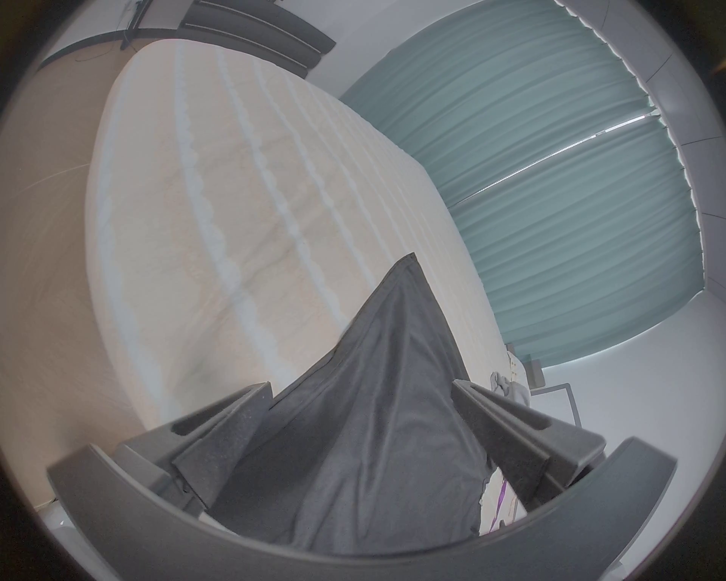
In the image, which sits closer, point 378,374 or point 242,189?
point 242,189

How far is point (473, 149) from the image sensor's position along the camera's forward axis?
3.901ft

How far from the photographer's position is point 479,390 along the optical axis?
0.07 m

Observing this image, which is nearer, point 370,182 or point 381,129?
point 370,182

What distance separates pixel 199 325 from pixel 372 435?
17.0 cm

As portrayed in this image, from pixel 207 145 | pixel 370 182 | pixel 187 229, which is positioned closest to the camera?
pixel 187 229

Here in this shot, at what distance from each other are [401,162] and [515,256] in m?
1.24

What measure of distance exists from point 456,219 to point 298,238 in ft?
5.25

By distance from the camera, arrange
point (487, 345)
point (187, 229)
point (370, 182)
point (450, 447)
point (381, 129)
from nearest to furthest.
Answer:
point (187, 229), point (450, 447), point (370, 182), point (487, 345), point (381, 129)

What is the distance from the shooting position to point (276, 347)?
134 mm

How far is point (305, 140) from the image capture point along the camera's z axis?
0.808 ft

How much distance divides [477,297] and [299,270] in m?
0.85

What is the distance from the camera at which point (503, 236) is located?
1.30m

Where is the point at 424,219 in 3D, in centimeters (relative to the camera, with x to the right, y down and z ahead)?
(18.3, -21.1, 55.0)

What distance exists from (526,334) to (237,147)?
2.12 m

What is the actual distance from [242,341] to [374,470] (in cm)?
16.6

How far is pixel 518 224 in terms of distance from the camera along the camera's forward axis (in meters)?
1.21

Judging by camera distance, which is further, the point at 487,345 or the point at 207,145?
the point at 487,345

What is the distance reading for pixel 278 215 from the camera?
0.17 m

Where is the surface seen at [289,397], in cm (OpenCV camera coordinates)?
(-5.1, 7.5, 12.3)

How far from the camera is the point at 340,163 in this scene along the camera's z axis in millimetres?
296

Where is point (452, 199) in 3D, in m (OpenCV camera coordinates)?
(0.727, -0.738, 1.416)

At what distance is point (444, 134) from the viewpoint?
1256mm
